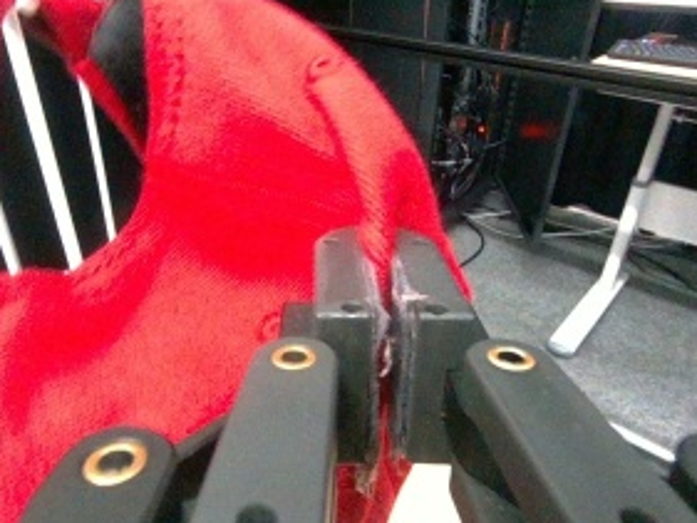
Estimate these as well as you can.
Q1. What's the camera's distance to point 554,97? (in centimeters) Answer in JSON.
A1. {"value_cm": 159.4}

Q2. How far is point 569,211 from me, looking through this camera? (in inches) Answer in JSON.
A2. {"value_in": 84.1}

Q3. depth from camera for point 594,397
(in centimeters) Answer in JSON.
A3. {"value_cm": 138.8}

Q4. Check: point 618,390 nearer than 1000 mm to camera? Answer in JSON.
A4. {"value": false}

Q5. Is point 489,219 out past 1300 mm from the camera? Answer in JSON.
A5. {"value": true}

